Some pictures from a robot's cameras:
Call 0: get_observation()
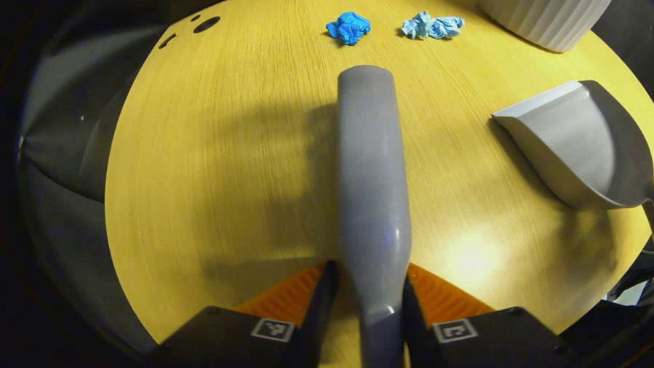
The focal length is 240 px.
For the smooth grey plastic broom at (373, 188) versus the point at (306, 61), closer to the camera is the smooth grey plastic broom at (373, 188).
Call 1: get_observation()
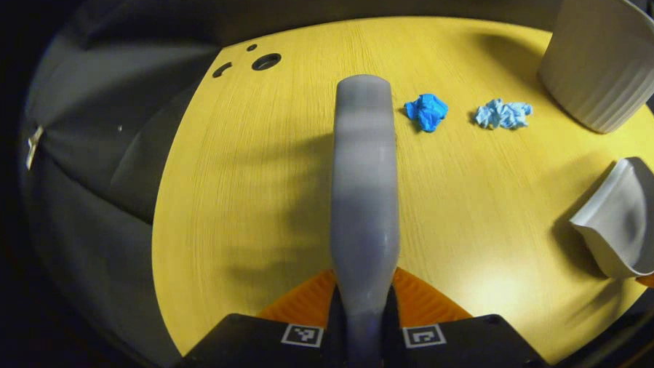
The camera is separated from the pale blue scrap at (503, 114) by 19.7 centimeters.
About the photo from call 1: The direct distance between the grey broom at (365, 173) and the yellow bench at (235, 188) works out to 18.5 centimeters.
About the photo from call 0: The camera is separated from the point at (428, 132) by 16.9 centimeters.
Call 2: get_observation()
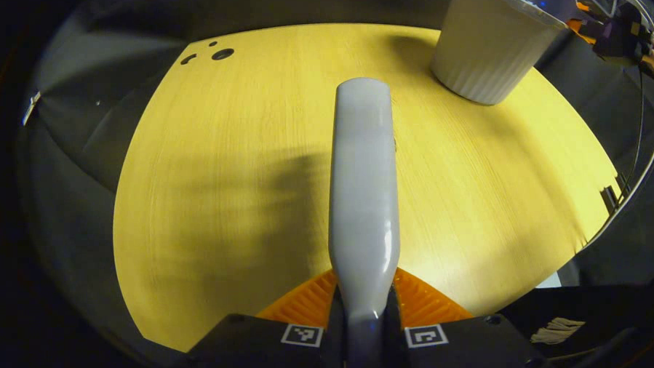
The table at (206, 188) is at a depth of 26.9 centimeters.
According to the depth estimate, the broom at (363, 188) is 11.3 centimeters from the camera.
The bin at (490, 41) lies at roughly 22.4 centimeters from the camera.
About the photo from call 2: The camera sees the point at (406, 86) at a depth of 36.4 centimeters.
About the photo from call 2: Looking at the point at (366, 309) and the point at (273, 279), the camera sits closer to the point at (366, 309).
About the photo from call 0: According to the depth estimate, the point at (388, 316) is 10.0 centimeters from the camera.
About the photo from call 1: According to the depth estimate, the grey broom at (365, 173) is 11.1 centimeters from the camera.
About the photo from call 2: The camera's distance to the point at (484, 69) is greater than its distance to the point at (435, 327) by 20.8 centimeters.
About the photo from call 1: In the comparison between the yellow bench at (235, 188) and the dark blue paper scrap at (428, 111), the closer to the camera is the dark blue paper scrap.
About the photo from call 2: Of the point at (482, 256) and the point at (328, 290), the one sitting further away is the point at (482, 256).
